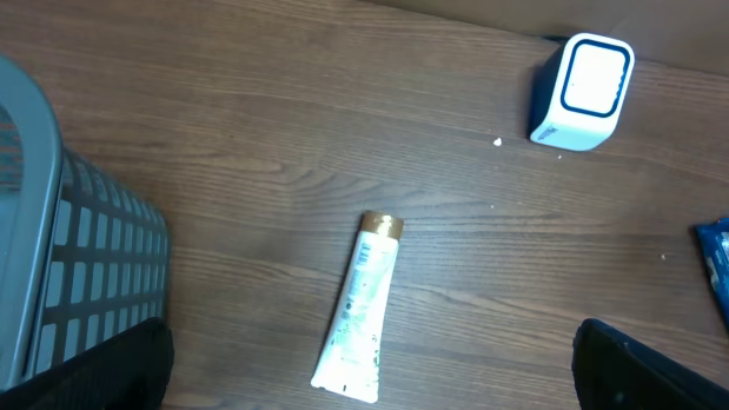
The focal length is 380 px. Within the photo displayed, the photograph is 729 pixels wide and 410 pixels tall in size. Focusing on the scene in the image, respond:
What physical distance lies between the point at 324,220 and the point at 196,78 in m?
0.253

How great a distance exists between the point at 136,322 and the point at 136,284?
0.114 ft

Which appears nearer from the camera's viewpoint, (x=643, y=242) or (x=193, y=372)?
(x=193, y=372)

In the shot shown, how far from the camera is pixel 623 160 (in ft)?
1.725

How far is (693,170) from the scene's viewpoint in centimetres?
53.1

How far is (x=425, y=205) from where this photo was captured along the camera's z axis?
494mm

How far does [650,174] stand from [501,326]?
0.997ft

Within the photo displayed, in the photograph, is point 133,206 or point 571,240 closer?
point 133,206

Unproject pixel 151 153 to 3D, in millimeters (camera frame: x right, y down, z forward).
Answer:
(-268, -64, 479)

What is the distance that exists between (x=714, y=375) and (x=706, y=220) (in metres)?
0.201

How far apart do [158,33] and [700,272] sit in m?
0.794

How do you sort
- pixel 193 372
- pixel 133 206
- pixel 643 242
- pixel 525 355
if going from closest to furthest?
pixel 133 206, pixel 193 372, pixel 525 355, pixel 643 242

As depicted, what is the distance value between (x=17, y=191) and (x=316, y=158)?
335 mm

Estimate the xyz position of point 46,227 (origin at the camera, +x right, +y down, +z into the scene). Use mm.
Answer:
(-156, 11, 187)

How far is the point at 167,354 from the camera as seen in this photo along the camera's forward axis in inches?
3.71

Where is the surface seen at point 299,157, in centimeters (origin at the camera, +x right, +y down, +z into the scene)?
(-8.3, -6.1, 49.3)

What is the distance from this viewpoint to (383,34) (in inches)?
20.90

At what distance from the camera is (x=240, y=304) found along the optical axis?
0.457 metres

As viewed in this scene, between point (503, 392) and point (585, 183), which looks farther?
point (585, 183)

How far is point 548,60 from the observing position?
1.667ft

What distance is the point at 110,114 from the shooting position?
484 millimetres

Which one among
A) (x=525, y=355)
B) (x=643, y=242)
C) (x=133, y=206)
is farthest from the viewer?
(x=643, y=242)

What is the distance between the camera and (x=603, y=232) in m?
0.506
